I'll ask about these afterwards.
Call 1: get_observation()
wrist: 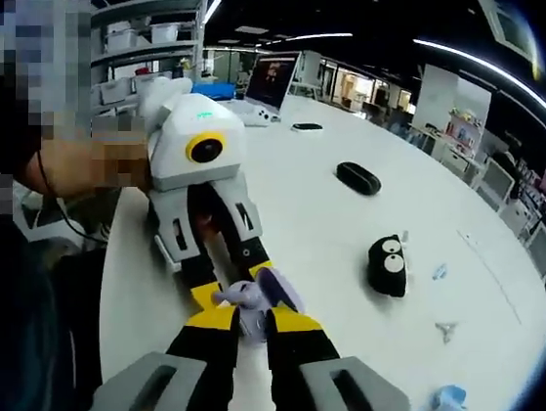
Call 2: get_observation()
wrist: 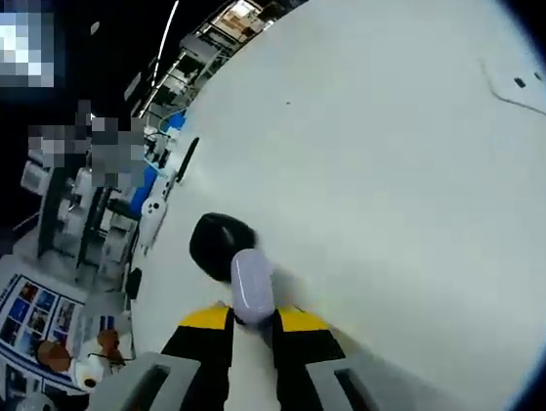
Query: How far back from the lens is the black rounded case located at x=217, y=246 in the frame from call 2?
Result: roughly 16.0 cm
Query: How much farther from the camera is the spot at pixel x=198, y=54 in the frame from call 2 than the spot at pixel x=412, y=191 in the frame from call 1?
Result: 378.2 cm
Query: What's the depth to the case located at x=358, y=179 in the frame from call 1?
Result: roughly 33.7 cm
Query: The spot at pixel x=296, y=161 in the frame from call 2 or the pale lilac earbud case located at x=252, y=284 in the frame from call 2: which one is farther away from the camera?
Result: the spot at pixel x=296, y=161 in the frame from call 2
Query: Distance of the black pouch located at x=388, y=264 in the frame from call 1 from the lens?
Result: roughly 17.3 cm
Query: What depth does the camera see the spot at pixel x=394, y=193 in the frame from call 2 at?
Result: roughly 9.9 cm
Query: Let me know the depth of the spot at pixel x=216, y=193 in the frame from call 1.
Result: roughly 17.3 cm
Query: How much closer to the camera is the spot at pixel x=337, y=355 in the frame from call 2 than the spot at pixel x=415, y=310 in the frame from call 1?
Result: 10.2 cm
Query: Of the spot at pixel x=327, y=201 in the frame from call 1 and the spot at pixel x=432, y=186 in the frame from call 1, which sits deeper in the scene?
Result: the spot at pixel x=432, y=186 in the frame from call 1
